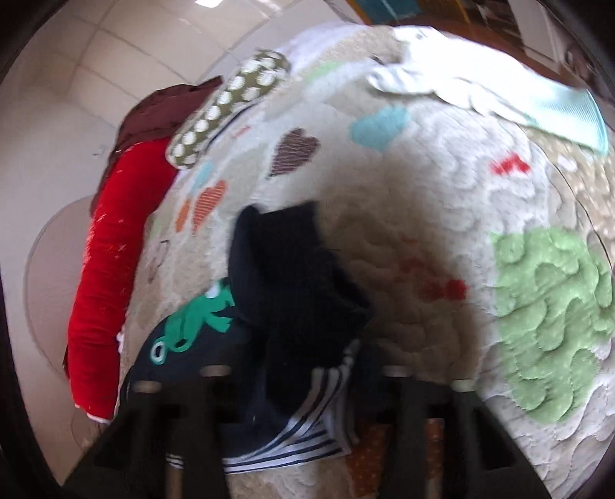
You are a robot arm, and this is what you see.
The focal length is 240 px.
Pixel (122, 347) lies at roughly 17.8 inches from the camera.
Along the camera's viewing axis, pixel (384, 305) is 4.3 inches out.
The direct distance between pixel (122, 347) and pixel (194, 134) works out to 22.8 inches.
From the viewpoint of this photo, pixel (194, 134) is 19.3 inches away.
